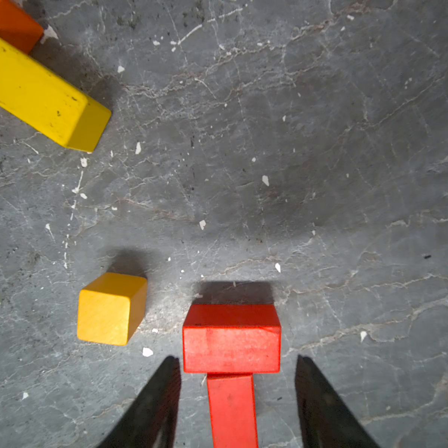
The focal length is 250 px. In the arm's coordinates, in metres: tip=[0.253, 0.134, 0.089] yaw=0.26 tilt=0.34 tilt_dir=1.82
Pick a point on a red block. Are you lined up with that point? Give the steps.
Red block: at (230, 335)
Spot straight below the gripper: (244, 286)
Error right in the image ≈ -0.009 m
Error up in the image ≈ -0.018 m
Image right, in the arm's axes = (cos(yaw), sin(yaw)) = (cos(0.26), sin(0.26)) = (0.966, 0.257)
Image up, in the arm's axes = (-sin(yaw), cos(yaw)) = (-0.257, 0.966)
Move = error right * image right + error up * image up = -0.009 * (0.966, 0.257) + (-0.018) * (-0.257, 0.966) = (-0.004, -0.020) m
New position = tip + move = (0.253, 0.134) + (-0.004, -0.020) = (0.249, 0.114) m
Length of the move = sqrt((-0.004)^2 + (-0.020)^2) = 0.02040 m
Lined up (within 0.02 m)? 0.02040 >= 0.02, so no
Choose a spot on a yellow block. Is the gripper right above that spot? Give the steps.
Yellow block: at (4, 75)
Spot straight below the gripper: (244, 286)
Error right in the image ≈ -0.124 m
Error up in the image ≈ 0.116 m
Image right, in the arm's axes = (cos(yaw), sin(yaw)) = (cos(0.26), sin(0.26)) = (0.966, 0.257)
Image up, in the arm's axes = (-sin(yaw), cos(yaw)) = (-0.257, 0.966)
Move = error right * image right + error up * image up = -0.124 * (0.966, 0.257) + 0.116 * (-0.257, 0.966) = (-0.150, 0.080) m
New position = tip + move = (0.253, 0.134) + (-0.150, 0.080) = (0.103, 0.214) m
Length of the move = sqrt((-0.150)^2 + 0.080^2) = 0.170 m
Lined up (within 0.02 m)? 0.170 >= 0.02, so no
